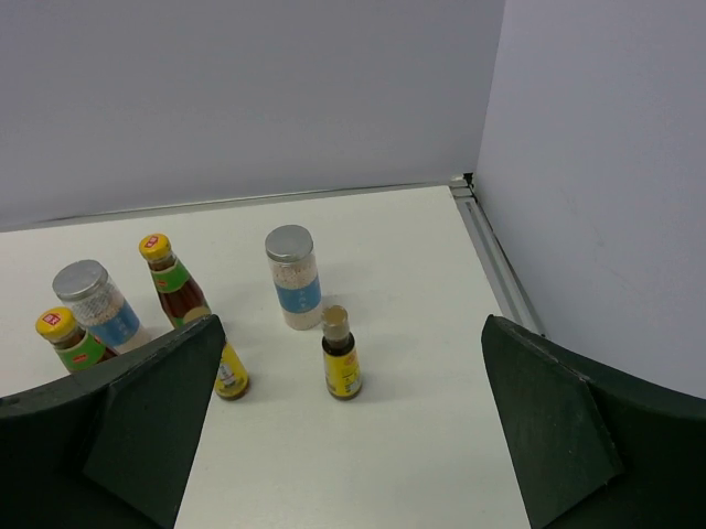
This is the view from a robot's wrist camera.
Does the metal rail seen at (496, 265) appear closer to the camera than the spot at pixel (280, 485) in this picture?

No

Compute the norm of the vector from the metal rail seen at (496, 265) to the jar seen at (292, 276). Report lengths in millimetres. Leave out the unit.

348

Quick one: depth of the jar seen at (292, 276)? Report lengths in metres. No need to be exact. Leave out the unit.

0.54

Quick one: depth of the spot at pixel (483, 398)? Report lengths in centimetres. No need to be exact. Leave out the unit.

53

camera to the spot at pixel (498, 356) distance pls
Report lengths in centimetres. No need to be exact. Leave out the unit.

13

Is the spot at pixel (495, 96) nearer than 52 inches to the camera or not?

Yes

